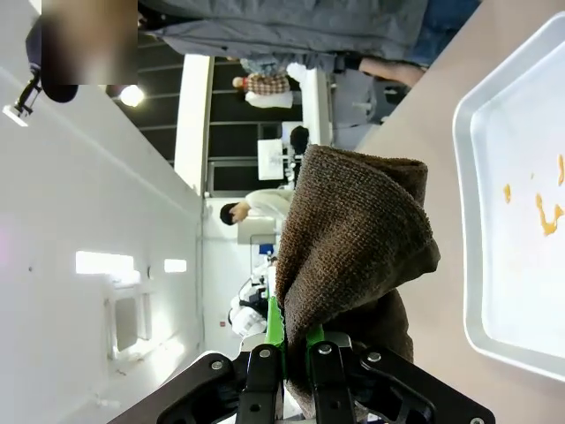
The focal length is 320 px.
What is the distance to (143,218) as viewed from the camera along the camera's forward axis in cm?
347.2

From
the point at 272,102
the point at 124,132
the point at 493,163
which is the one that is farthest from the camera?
the point at 272,102

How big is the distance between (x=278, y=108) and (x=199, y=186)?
2244mm

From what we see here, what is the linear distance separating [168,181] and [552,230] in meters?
4.587

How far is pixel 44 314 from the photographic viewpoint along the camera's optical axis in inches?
64.38

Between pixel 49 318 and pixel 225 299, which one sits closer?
pixel 49 318

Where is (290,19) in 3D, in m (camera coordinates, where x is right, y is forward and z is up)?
(0.014, 0.530, 0.375)

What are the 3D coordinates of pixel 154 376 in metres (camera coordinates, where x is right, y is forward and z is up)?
(-1.496, 3.237, -1.839)

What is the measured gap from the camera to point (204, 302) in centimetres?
572.1

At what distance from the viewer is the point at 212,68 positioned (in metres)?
5.973

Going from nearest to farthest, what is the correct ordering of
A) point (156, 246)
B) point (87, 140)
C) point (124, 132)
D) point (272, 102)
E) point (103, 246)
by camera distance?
point (87, 140), point (103, 246), point (124, 132), point (156, 246), point (272, 102)

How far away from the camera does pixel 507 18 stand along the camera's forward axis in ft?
0.937

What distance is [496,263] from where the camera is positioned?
0.363m

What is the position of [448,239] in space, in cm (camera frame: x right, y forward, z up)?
(28.2, 50.1, -3.6)

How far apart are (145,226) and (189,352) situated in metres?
2.324

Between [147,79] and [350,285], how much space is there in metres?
6.661

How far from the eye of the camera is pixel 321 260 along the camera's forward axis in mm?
119

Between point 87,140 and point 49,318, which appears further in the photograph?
point 87,140

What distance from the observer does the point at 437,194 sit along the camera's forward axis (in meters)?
0.538

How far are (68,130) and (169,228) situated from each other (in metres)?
2.483

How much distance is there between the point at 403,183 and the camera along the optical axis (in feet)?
0.410

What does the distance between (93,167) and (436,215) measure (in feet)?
8.799

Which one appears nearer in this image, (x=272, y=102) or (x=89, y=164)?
(x=89, y=164)
